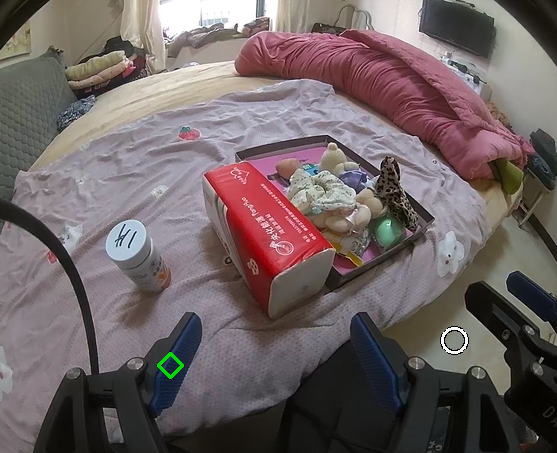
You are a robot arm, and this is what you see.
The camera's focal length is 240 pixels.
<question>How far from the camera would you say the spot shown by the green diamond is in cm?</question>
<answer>7.2 cm</answer>
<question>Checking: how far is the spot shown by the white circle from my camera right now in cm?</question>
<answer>65.5 cm</answer>
